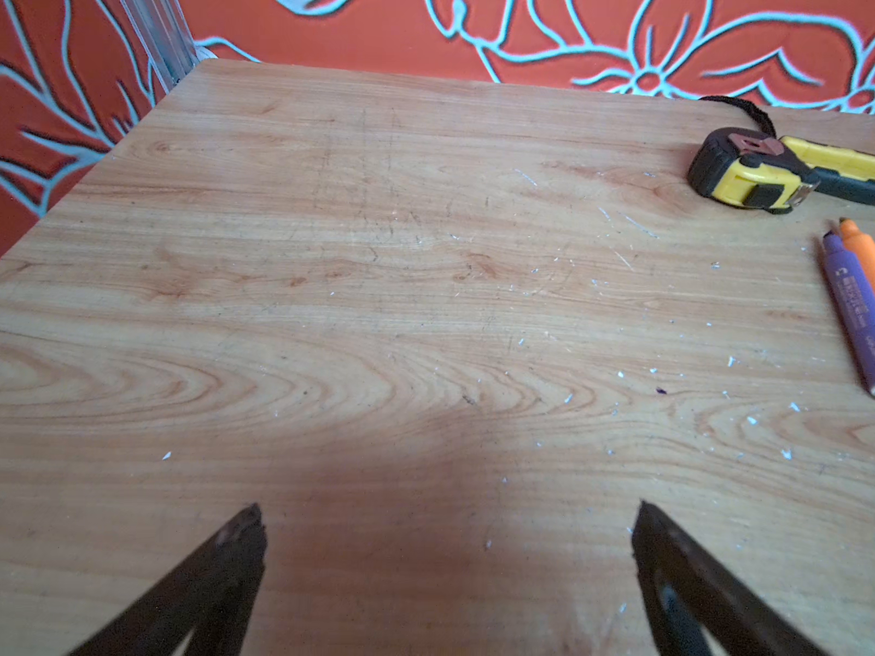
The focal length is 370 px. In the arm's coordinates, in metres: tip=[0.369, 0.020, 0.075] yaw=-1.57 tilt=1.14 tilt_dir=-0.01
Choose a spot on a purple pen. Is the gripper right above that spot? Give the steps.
Purple pen: at (864, 324)
Going straight down, the gripper lands at: (436, 563)
Gap right in the picture ≈ 0.241 m
Gap up in the picture ≈ 0.102 m
Picture right, in the arm's axes = (cos(yaw), sin(yaw)) = (cos(-1.57), sin(-1.57)) = (0.001, -1.000)
Picture up, in the arm's axes = (-sin(yaw), cos(yaw)) = (1.000, 0.001)
Move = gap right × picture right + gap up × picture up = 0.241 × (0.001, -1.000) + 0.102 × (1.000, 0.001) = (0.102, -0.241) m
Target = tip + move = (0.369, 0.020) + (0.102, -0.241) = (0.471, -0.221) m
Length of the move = √(0.102² + (-0.241)²) = 0.262 m
Lined up (within 0.02 m)? 0.262 ≥ 0.02, so no
